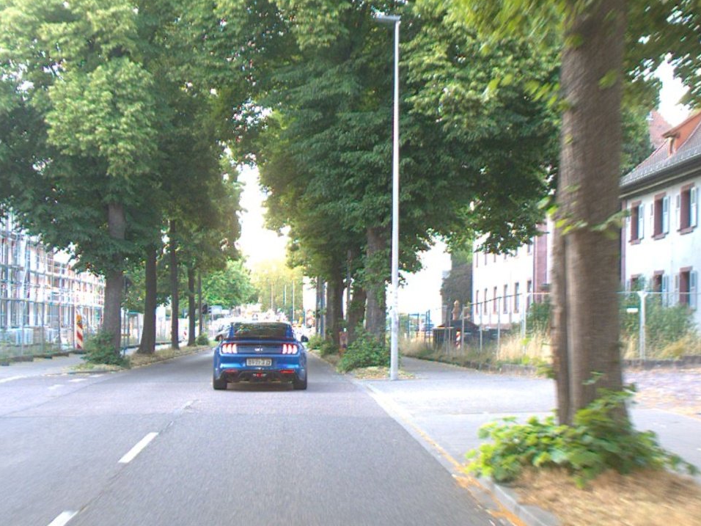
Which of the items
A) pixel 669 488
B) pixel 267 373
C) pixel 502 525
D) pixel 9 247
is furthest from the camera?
pixel 9 247

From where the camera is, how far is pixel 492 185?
3635cm

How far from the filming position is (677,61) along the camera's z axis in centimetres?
1620

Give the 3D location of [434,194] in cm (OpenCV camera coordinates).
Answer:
(234, -184, 3328)

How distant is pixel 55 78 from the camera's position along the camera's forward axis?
33.5 meters

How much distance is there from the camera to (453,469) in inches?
460

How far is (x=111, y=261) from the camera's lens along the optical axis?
1513 inches

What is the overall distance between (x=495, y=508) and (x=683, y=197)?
38.1m

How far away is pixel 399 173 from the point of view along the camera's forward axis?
112ft

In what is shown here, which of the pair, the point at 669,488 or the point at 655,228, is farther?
the point at 655,228

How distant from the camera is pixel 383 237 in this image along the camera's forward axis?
35.1m

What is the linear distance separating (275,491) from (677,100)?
9.37 m

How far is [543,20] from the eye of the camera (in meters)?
11.6

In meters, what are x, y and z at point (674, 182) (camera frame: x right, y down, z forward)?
(12.52, -2.94, 46.31)

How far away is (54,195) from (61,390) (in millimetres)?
15863

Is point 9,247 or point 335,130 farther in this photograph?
point 9,247

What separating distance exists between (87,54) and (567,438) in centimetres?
2956

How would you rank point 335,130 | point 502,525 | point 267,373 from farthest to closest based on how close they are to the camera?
point 335,130 → point 267,373 → point 502,525

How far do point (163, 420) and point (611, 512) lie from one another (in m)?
8.99

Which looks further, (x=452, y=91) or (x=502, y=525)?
(x=452, y=91)

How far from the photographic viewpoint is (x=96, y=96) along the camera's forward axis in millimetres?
31759

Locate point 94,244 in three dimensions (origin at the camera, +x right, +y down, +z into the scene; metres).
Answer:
(-8.32, -0.57, 38.24)

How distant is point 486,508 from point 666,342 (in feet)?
78.6
